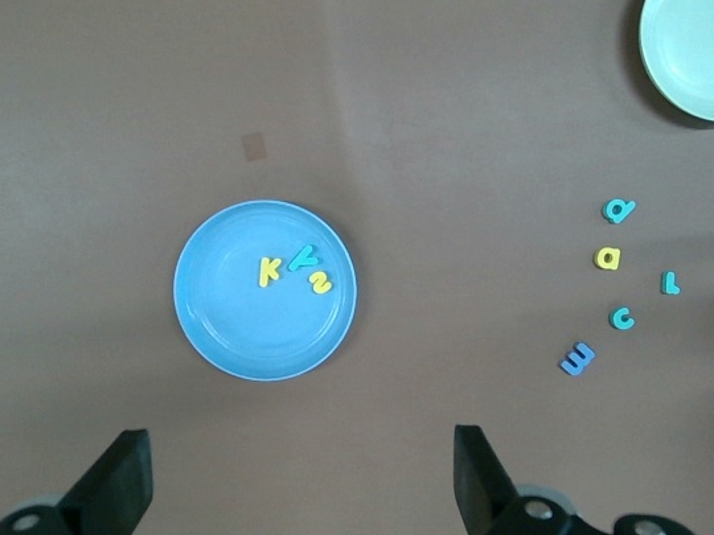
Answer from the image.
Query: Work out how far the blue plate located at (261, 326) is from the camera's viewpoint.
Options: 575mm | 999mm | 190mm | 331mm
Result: 575mm
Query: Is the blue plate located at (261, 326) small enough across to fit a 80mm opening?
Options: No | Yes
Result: No
